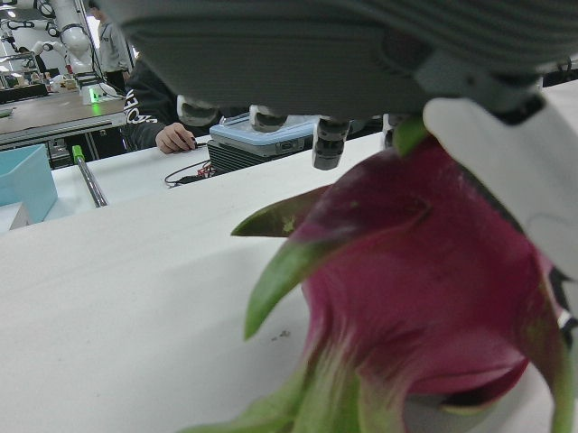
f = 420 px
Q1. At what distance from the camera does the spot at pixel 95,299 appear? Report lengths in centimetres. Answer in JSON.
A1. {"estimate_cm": 28.5}

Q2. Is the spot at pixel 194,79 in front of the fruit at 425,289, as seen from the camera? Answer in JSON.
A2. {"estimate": true}

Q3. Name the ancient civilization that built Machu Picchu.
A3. The Inca

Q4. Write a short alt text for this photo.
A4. A robotic hand reaches over a pink dragon fruit on a white table, with a person and robot arms in the background.

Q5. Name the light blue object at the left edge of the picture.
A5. A light blue plastic bin

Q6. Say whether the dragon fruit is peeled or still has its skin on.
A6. The dragon fruit still has its skin on.

